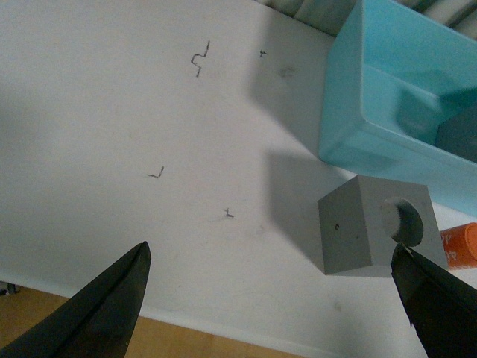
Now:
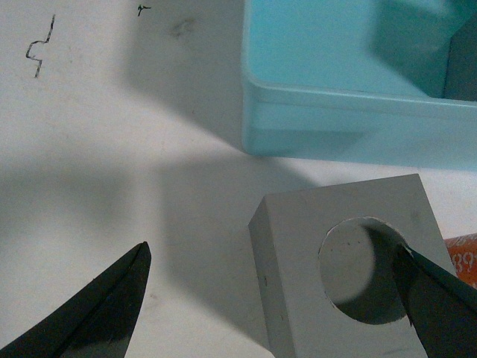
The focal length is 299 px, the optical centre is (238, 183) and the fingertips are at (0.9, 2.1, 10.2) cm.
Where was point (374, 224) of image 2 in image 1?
[403, 204]
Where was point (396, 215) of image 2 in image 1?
[414, 201]
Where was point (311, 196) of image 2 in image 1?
[378, 181]
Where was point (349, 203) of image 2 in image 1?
[394, 190]
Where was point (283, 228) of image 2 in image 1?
[365, 192]
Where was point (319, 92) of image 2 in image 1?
[391, 131]
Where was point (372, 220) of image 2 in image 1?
[404, 200]
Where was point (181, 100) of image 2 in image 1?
[283, 116]
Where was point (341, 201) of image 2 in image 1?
[392, 188]
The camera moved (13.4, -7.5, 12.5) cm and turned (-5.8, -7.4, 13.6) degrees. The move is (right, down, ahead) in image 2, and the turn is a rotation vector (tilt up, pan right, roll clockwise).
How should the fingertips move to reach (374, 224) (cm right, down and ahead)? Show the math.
Match in image 1: (403, 204)
Lens distortion: small
With the camera's turn undone = (403, 204) rotated by (5.8, 7.4, -13.6) degrees = (455, 127)
Disparity in y = 127 - 224 = -97 px
Pixels from centre = 127 - 183 = -56 px
Depth = (focal length * move down - pixels from centre * move ahead) / disparity = (299 * (-7.5) - (-56) * 12.5) / (-97) = (-2242.5 - (-700)) / (-97) = -1542.5 / (-97) = 15.9 cm
Right of the camera = (x - centre x) * depth / focal length = (374 - 238) * 15.9 / 299 = 7.2 cm
Down from the camera = (y - centre y) * depth / focal length = (224 - 183) * 15.9 / 299 = 2.2 cm
From the fingertips = (right, down, depth) - fingertips = (7.2, 2.2, 15.9) - (0.9, 2.1, 10.2) = (6.3, 0.1, 5.7) cm
Would closing now pinch that exact spot? no
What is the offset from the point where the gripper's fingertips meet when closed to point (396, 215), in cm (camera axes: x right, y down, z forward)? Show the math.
Match in image 1: (414, 201)
Lens distortion: small
With the camera's turn undone = (414, 201) rotated by (5.8, 7.4, -13.6) degrees = (467, 120)
Disparity in y = 120 - 215 = -95 px
Pixels from centre = 120 - 183 = -63 px
Depth = (focal length * move down - pixels from centre * move ahead) / disparity = (299 * (-7.5) - (-63) * 12.5) / (-95) = (-2242.5 - (-787.5)) / (-95) = -1455 / (-95) = 15.3 cm
Right of the camera = (x - centre x) * depth / focal length = (396 - 238) * 15.3 / 299 = 8.1 cm
Down from the camera = (y - centre y) * depth / focal length = (215 - 183) * 15.3 / 299 = 1.6 cm
From the fingertips = (right, down, depth) - fingertips = (8.1, 1.6, 15.3) - (0.9, 2.1, 10.2) = (7.2, -0.5, 5.1) cm
Would closing now pinch that exact spot? no
